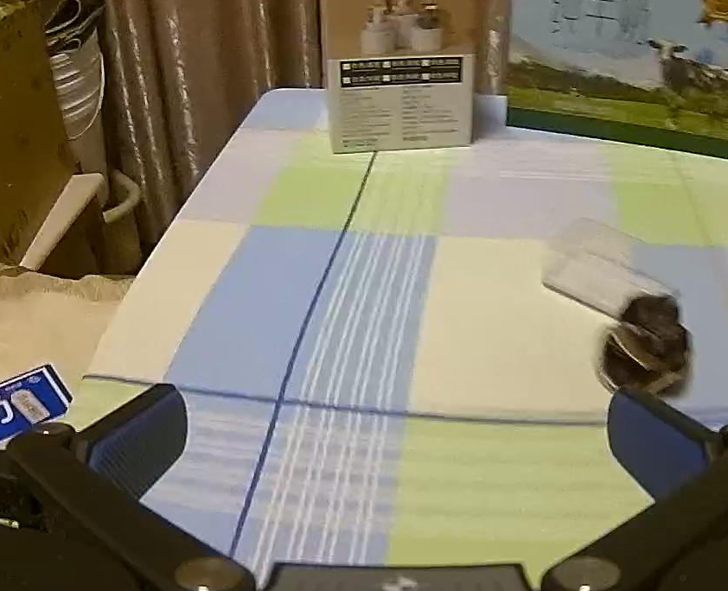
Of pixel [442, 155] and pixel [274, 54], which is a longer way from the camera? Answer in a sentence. Of pixel [442, 155] and pixel [274, 54], the more distant from the viewpoint is pixel [274, 54].
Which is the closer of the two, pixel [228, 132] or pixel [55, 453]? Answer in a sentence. The nearer to the camera, of pixel [228, 132] and pixel [55, 453], is pixel [55, 453].
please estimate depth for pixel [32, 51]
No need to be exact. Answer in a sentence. The camera's distance to pixel [32, 51] comes out to 107cm.
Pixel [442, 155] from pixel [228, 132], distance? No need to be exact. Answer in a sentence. Between pixel [442, 155] and pixel [228, 132], the distance is 112cm.
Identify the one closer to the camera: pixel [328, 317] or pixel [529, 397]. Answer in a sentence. In the depth comparison of pixel [328, 317] and pixel [529, 397], the closer one is pixel [529, 397].
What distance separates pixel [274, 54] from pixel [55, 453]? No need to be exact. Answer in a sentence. The actual distance between pixel [274, 54] and pixel [55, 453] is close to 149cm.
